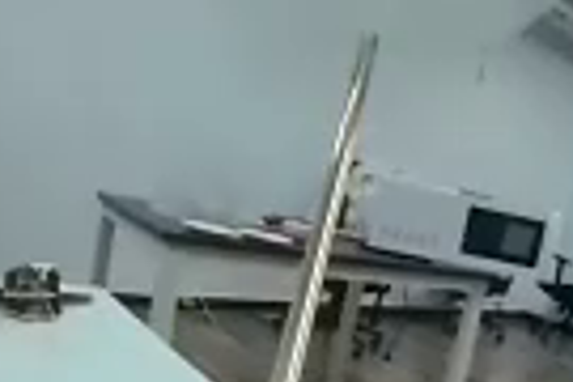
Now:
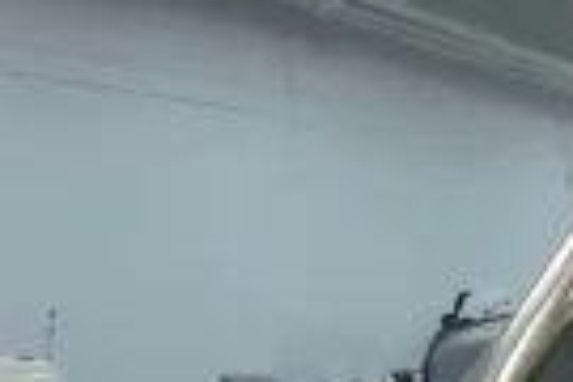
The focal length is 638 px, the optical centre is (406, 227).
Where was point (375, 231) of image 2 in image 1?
[278, 84]
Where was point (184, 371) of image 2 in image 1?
[63, 188]
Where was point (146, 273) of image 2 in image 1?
[40, 83]
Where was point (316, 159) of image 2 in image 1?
[233, 0]
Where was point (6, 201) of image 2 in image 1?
out of view
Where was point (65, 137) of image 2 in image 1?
out of view
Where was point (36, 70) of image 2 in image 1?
out of view
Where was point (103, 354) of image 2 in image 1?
out of view
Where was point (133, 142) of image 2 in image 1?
out of view
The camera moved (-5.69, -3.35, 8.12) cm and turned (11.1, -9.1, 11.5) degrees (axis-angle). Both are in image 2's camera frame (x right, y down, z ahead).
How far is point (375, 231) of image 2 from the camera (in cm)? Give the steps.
Same point in image 1: (278, 84)
Lens distortion: small
With the camera's turn undone = (278, 84) rotated by (-11.1, 9.1, -11.5) degrees = (370, 228)
Shift in x = 370 - 375 = -5 px, too small to triangulate
Depth by eye ~ 407.7 cm
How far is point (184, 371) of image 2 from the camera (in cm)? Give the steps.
Same point in image 1: (63, 188)
Lens distortion: too large to triangulate
Depth by eye ~ 334.3 cm
